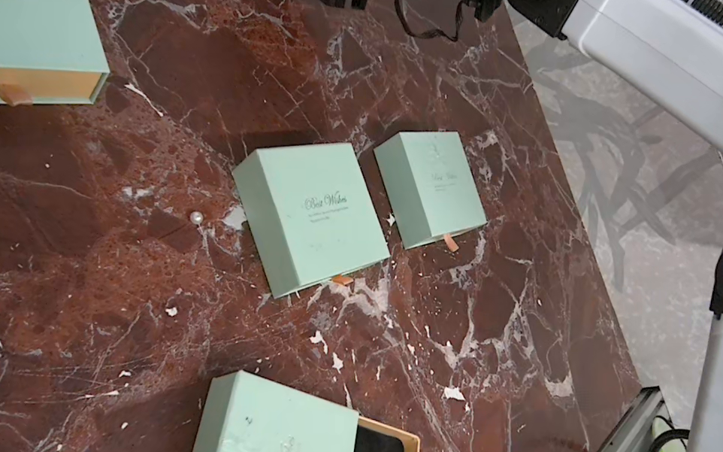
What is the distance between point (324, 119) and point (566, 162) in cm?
50.7

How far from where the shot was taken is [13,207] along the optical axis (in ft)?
0.89

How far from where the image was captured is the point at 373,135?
48.4cm

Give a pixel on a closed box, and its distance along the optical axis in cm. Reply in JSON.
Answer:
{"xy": [312, 220], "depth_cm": 35.3}

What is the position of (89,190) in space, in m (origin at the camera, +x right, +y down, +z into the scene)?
(-0.157, -0.018, 0.298)

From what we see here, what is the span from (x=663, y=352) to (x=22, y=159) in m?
0.81

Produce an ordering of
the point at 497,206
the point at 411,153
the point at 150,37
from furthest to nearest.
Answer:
the point at 497,206
the point at 411,153
the point at 150,37

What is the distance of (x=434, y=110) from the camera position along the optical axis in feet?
1.86

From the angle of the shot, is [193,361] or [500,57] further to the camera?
[500,57]

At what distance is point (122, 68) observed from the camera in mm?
336

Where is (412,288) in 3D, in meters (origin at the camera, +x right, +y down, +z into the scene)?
(0.047, 0.054, 0.454)

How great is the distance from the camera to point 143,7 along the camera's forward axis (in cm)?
36.1

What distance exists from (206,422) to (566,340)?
0.47m

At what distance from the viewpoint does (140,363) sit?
0.934 ft

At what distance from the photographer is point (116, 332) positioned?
0.927 ft

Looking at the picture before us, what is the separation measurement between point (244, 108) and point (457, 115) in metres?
0.29

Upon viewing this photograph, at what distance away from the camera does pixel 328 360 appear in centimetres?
37.0
